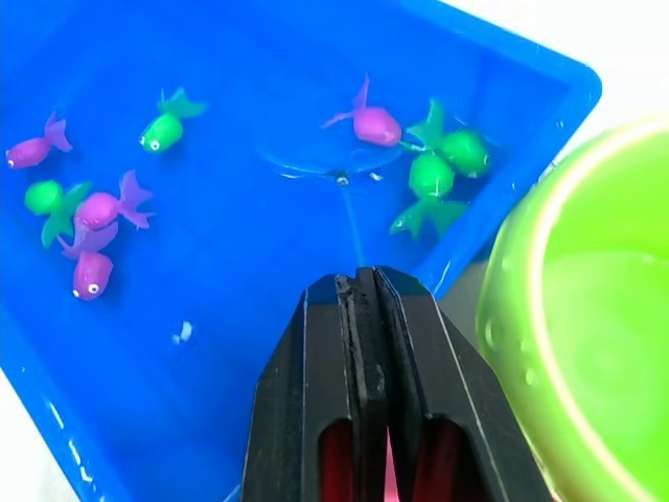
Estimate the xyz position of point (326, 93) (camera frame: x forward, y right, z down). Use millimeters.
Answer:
(203, -4, -77)

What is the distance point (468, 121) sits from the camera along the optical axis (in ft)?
0.569

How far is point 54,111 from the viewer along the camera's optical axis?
23.6 centimetres

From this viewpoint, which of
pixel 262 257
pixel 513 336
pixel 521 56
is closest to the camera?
pixel 513 336

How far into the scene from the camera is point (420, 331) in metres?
0.066

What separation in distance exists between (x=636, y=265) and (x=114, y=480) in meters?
0.191

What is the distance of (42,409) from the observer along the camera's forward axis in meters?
0.119

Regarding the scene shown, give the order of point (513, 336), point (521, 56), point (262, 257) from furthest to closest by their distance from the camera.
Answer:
point (262, 257)
point (521, 56)
point (513, 336)

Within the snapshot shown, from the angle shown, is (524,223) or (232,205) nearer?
(524,223)

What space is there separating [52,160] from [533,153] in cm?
24.1

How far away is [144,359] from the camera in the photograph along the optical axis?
17.9 centimetres

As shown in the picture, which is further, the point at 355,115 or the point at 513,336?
the point at 355,115

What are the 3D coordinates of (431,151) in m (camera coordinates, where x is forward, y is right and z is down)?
(0.179, 0.042, -0.042)

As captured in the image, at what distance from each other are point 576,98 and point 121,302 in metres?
0.203

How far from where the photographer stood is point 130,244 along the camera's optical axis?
20.2 centimetres

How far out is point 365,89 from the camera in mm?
194

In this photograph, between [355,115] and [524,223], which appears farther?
[355,115]

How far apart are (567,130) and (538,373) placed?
0.268ft

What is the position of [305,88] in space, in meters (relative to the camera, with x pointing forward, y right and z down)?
(0.208, -0.015, -0.081)

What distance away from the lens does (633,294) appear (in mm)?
153

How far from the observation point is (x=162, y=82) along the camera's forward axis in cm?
23.3
